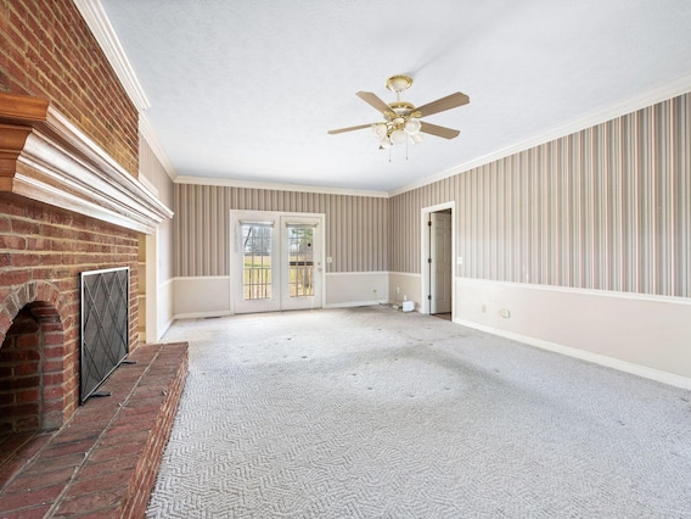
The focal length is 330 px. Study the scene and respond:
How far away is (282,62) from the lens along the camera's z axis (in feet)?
8.24

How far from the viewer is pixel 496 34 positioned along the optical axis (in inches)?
87.0

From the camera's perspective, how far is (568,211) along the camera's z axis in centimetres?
379

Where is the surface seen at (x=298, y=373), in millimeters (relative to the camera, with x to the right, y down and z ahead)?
(-454, 1105, 3194)

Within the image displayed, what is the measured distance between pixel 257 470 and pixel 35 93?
2.06 meters

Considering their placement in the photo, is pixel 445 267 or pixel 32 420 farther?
pixel 445 267

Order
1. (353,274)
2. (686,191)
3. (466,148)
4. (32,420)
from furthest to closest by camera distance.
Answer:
(353,274) > (466,148) > (686,191) > (32,420)

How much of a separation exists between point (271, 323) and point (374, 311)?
209 cm

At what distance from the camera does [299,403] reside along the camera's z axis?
2.54m

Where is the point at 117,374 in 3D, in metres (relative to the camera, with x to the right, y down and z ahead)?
(-1.58, 0.80, 2.27)

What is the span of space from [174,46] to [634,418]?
4158mm

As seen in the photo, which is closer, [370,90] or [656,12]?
[656,12]

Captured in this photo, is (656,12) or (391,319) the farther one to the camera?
(391,319)

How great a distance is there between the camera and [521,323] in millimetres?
4315

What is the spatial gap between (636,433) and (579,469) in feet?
2.38

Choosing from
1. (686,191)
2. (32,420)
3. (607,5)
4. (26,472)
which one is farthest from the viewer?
(686,191)

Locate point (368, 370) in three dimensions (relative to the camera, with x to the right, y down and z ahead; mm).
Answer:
(224, 1100, 3250)

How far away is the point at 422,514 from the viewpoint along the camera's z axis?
146 centimetres

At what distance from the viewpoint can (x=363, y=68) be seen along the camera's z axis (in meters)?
2.58

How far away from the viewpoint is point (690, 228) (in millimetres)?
2821

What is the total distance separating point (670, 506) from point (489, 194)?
3986 mm

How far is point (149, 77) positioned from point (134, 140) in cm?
58

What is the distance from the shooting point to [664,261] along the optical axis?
9.77 ft
